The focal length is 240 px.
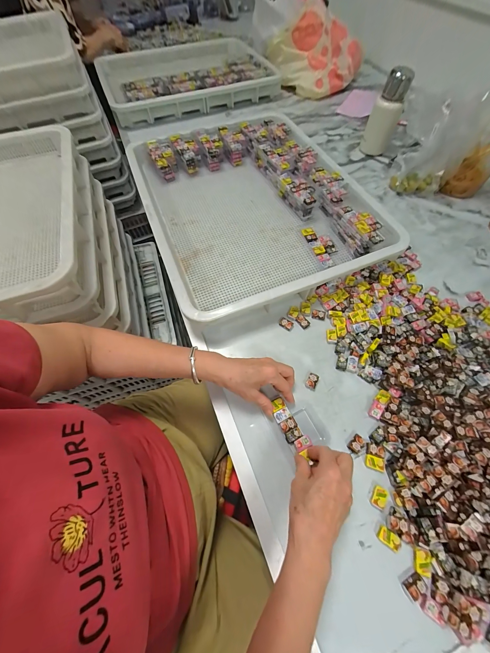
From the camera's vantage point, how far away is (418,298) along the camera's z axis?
18.90 inches

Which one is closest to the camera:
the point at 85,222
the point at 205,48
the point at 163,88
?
the point at 85,222

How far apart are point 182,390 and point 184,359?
0.617ft

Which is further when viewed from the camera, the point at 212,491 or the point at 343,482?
the point at 212,491

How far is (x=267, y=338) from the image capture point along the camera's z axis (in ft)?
1.55

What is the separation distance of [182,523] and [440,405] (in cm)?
40.9

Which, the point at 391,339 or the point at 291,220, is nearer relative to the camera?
the point at 391,339

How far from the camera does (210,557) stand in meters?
0.36

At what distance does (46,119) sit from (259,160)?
0.59 metres

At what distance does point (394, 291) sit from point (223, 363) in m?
0.39

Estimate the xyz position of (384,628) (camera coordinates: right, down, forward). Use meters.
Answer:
(0.164, 0.355, 0.287)

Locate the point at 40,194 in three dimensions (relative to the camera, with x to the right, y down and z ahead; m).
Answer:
(-0.459, -0.296, 0.550)

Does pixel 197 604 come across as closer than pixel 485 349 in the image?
Yes

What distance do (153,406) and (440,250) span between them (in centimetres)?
71.9

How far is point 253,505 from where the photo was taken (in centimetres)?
34.7

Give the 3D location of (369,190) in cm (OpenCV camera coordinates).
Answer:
(35.3, -38.5, 69.2)

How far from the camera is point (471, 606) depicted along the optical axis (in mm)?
285

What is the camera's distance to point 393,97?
66.3 cm

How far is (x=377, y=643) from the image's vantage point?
0.28 m

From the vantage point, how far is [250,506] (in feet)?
1.14

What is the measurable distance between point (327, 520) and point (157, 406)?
0.33 metres

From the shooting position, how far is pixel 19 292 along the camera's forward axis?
1.141 feet

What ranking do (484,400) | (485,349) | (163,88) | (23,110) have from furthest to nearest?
(163,88), (23,110), (485,349), (484,400)
